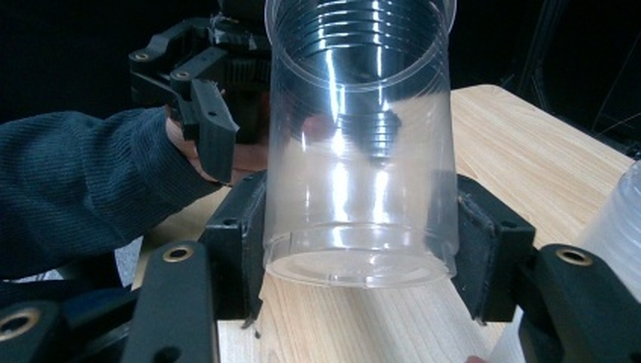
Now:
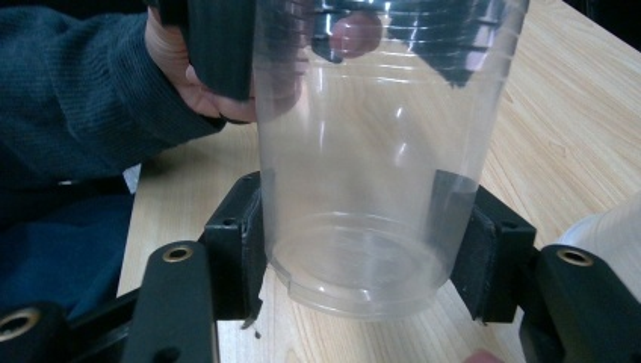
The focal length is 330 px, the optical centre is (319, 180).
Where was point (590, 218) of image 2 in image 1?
hidden
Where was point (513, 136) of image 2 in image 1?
hidden
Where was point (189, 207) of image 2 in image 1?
hidden
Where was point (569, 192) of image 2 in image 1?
hidden
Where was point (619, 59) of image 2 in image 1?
[561, 136]
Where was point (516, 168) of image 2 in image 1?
hidden
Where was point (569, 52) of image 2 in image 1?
[519, 132]
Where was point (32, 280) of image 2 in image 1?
out of view
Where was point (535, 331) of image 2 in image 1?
on the gripper
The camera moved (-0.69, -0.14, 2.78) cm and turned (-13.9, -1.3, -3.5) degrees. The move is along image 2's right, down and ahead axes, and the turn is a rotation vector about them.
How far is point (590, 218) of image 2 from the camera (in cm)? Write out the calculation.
Match in image 1: hidden, so can't triangulate
Estimated depth ≈ 16.6 cm
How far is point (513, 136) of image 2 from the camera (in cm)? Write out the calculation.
Match in image 1: hidden, so can't triangulate
Estimated depth ≈ 33.0 cm
